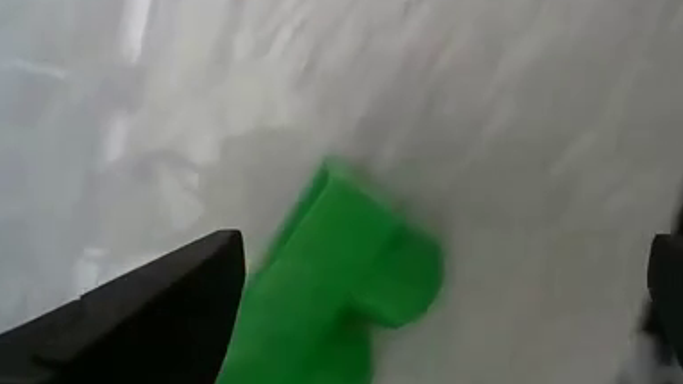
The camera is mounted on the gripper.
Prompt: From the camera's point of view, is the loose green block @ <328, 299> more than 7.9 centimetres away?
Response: yep

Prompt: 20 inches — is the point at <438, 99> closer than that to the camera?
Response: yep

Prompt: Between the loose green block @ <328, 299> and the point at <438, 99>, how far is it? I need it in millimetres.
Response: ~62 millimetres

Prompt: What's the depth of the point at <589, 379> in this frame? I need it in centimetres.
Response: ~17.1 centimetres

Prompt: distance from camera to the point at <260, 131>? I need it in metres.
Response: ~0.163 metres

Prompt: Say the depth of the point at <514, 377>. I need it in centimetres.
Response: ~17.2 centimetres

